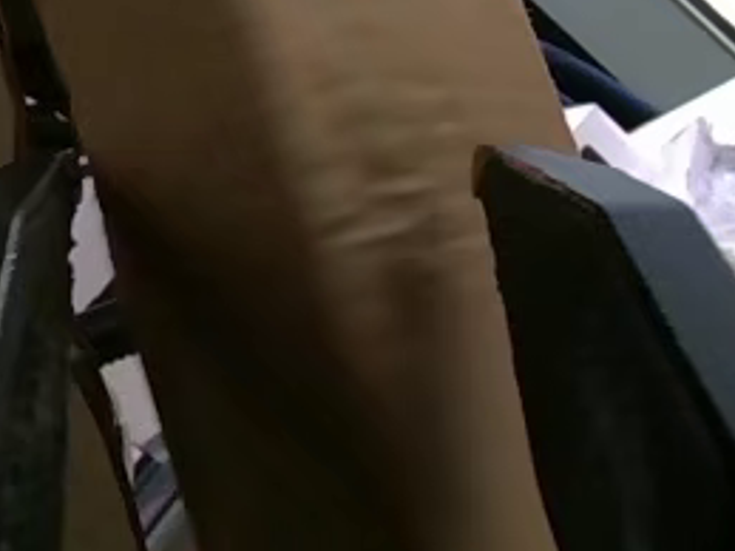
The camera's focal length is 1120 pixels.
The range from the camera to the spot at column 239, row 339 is 9.6cm.
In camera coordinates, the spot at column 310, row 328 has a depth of 9.2cm.
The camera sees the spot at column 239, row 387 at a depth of 10.0cm.
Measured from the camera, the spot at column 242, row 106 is 9.3cm away.
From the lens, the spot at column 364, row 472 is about 9.2cm away.
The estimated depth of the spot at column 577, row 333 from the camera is 8.2cm.
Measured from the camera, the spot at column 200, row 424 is 11.1cm away.
